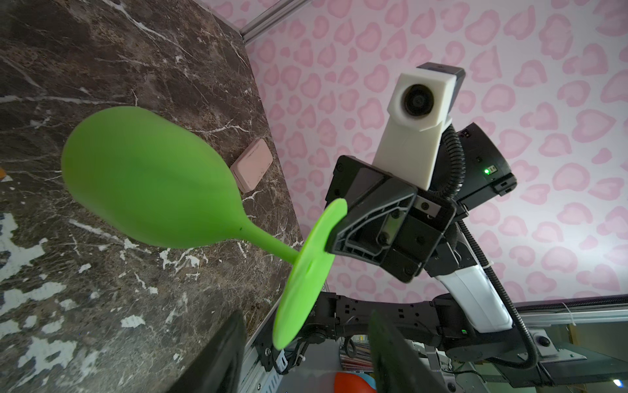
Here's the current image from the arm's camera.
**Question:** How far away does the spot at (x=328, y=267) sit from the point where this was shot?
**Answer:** 14.6 cm

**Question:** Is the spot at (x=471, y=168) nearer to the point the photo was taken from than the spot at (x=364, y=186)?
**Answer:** no

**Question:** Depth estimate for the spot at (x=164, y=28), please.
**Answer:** 42.1 cm

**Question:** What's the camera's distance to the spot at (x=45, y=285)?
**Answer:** 21.5 cm

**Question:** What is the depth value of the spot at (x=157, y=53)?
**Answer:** 39.3 cm

